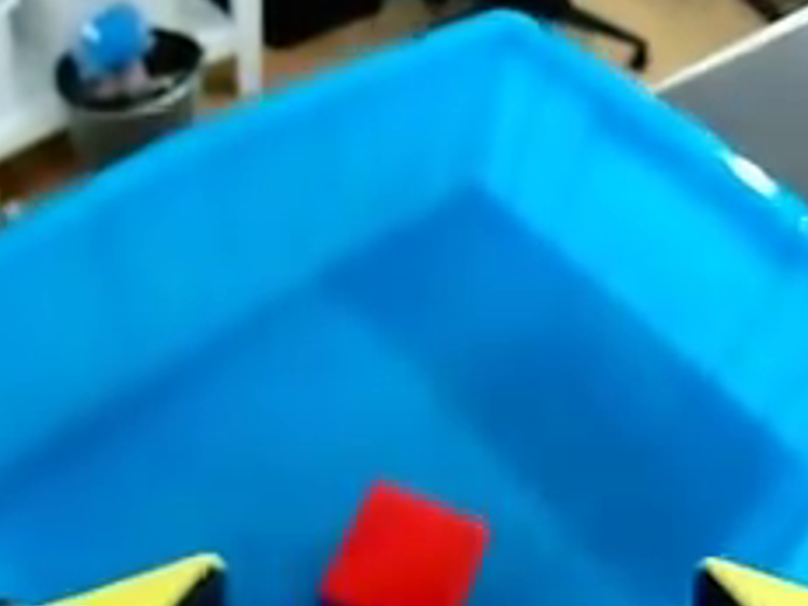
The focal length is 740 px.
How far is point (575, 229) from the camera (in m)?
0.248
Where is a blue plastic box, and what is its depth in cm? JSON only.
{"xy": [463, 274], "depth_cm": 24.5}
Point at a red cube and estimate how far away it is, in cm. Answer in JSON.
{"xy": [407, 565], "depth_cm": 15.2}
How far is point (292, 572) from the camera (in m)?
0.175
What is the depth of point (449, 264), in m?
0.248
